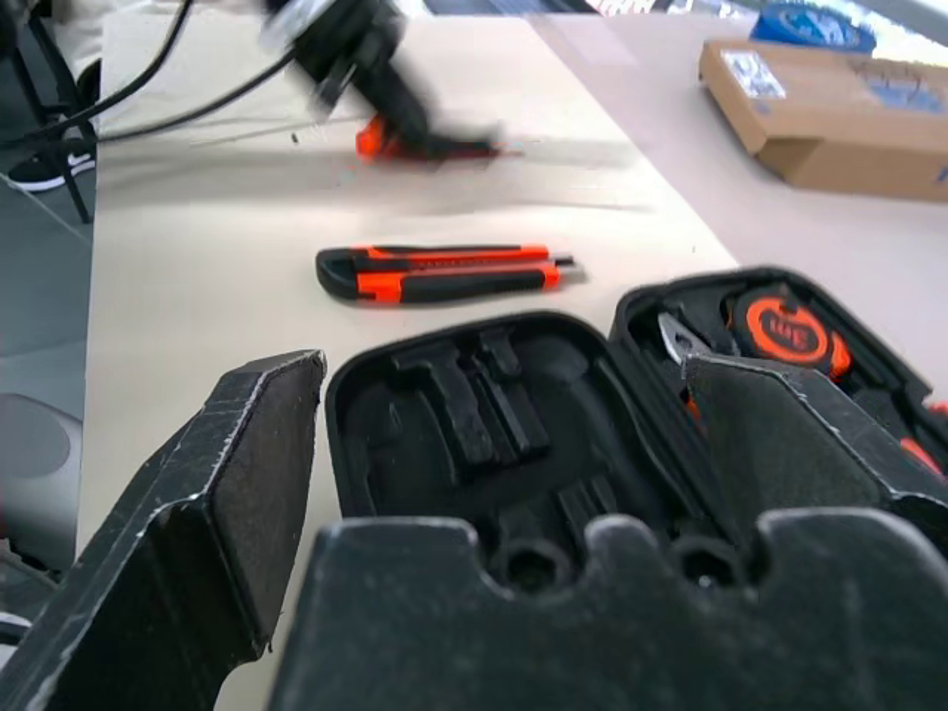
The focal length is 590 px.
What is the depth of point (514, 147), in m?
0.440
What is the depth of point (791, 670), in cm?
4.2
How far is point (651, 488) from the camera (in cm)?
24.9
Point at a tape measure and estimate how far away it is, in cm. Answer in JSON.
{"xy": [791, 22], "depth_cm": 52.8}
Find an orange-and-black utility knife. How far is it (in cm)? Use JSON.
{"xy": [387, 274], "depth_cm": 32.3}
